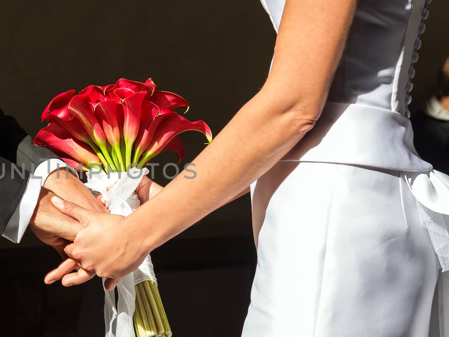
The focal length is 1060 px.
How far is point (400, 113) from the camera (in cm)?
113.8
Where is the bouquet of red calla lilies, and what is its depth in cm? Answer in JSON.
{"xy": [118, 159], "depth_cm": 130.0}
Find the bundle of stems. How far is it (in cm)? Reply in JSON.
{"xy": [150, 315], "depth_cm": 129.9}
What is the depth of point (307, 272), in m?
1.11
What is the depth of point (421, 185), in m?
1.12
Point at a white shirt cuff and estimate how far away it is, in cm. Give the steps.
Location: (30, 200)
Edges: (8, 239), (52, 159)
Size in the image = sqrt((52 - 8)^2 + (239 - 159)^2) = 91 px
Actual size: about 10.6 cm
Distance from the camera = focal length * actual size / size in the image = 1060 * 10.6 / 91 = 123.5 cm
